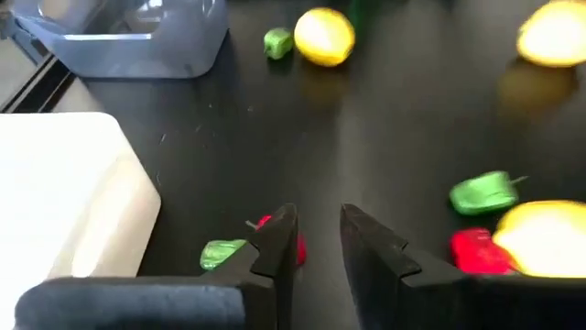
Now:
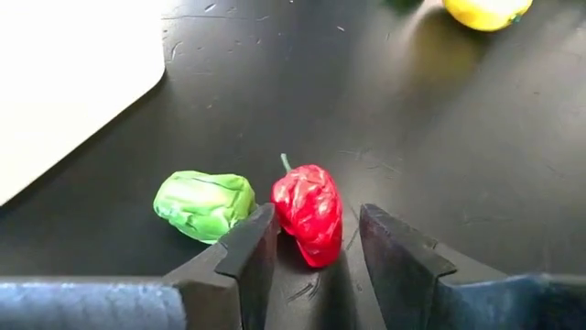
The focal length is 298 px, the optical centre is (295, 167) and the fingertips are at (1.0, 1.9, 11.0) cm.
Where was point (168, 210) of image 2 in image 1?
[208, 265]
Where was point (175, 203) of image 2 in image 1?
[211, 261]
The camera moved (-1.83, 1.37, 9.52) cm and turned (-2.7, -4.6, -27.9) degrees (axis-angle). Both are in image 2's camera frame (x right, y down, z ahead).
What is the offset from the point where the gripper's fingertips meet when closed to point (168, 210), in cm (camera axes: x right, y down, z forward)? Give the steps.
Same point in image 1: (208, 265)
Lens distortion: small
Without the rotation = (208, 265) rotated by (2.7, 4.6, 27.9) degrees = (202, 204)
Disparity in x = 202 − 168 = 34 px
Pixels from centre = 202 − 295 = -93 px
Depth = (focal length × move right − pixels from centre × move ahead) / disparity = (298 × (-1.83) − (-93) × 9.52) / 34 = (-545.34 − (-885.36)) / 34 = 340.02 / 34 = 10.0 cm
Right of the camera = (x − centre x) × depth / focal length = (168 − 295) × 10.0 / 298 = -4.3 cm
Down from the camera = (y − centre y) × depth / focal length = (210 − 167) × 10.0 / 298 = 1.4 cm
Offset = (right, down, depth) − fingertips = (-4.3, 1.4, 10.0) − (1.0, 1.9, 11.0) = (-5.3, -0.5, -1.0) cm
Between the fingers? no
